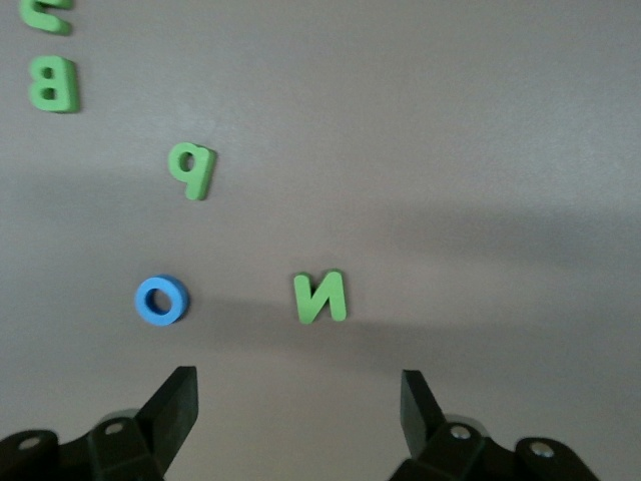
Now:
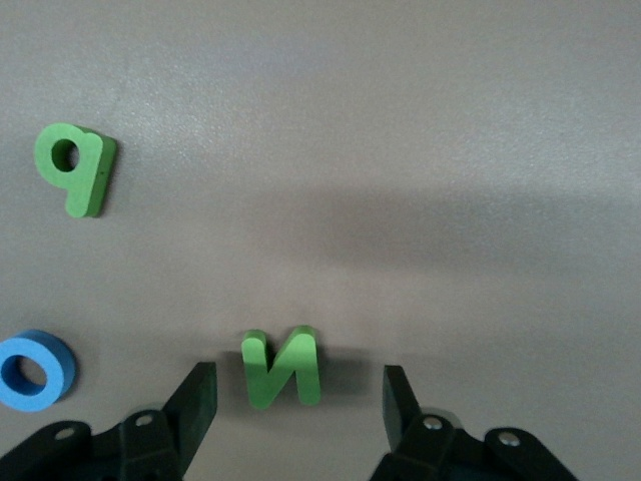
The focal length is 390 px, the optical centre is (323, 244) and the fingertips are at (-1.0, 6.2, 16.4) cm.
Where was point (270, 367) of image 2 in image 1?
[312, 296]
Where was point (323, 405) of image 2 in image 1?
[348, 321]
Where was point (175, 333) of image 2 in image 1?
[251, 275]
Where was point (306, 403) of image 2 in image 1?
[337, 319]
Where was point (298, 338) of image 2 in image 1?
[331, 275]
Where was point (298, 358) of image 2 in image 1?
[331, 288]
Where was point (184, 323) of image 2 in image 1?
[257, 268]
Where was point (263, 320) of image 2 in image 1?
[308, 265]
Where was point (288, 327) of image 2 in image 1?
[324, 269]
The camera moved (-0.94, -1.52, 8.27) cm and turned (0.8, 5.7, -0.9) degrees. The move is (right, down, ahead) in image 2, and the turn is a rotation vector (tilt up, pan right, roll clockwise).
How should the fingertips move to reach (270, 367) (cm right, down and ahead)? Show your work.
Match in image 1: (312, 296)
Lens distortion: small
With the camera's turn undone = (312, 296) rotated by (-0.8, -5.7, 0.9) degrees = (272, 302)
Shift in y = 302 - 367 = -65 px
Pixels from centre = 302 - 244 = 58 px
Depth = (focal length × move down - pixels from centre × move ahead) / shift = (390 × (-1.52) - 58 × 8.27) / (-65) = (-592.8 - 479.66) / (-65) = -1072.46 / (-65) = 16.5 cm
Right of the camera = (x - centre x) × depth / focal length = (270 - 323) × 16.5 / 390 = -2.2 cm
Down from the camera = (y - centre y) × depth / focal length = (367 - 244) × 16.5 / 390 = 5.2 cm
From the fingertips = (right, down, depth) - fingertips = (-2.2, 5.2, 16.5) - (-1.0, 6.2, 16.4) = (-1.2, -1.0, 0.1) cm
Between the fingers? yes
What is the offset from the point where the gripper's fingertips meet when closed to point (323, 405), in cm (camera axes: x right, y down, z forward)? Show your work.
Match in image 1: (348, 321)
Lens distortion: small
With the camera's turn undone = (348, 321) rotated by (-0.8, -5.7, 0.9) degrees = (308, 327)
Shift in y = 327 - 405 = -78 px
Pixels from centre = 327 - 244 = 83 px
Depth = (focal length × move down - pixels from centre × move ahead) / shift = (390 × (-1.52) - 83 × 8.27) / (-78) = (-592.8 - 686.41) / (-78) = -1279.21 / (-78) = 16.4 cm
Right of the camera = (x - centre x) × depth / focal length = (323 - 323) × 16.4 / 390 = 0.0 cm
Down from the camera = (y - centre y) × depth / focal length = (405 - 244) × 16.4 / 390 = 6.8 cm
From the fingertips = (right, down, depth) - fingertips = (0.0, 6.8, 16.4) - (-1.0, 6.2, 16.4) = (1.0, 0.6, 0.0) cm
Between the fingers? yes
